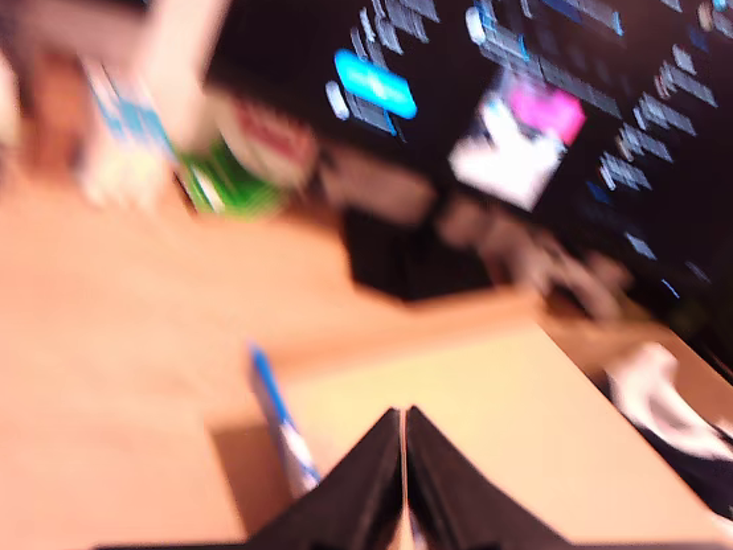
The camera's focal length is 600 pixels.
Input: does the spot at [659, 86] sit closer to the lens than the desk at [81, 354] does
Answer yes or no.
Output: No
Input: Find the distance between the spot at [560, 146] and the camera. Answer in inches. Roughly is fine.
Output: It's about 21 in away.
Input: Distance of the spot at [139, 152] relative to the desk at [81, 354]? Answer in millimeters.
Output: Looks like 196 mm.
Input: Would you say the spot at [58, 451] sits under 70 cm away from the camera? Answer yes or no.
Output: Yes
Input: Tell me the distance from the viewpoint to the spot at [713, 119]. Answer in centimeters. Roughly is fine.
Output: 54 cm, roughly.
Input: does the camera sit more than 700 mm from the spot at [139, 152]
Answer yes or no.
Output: No
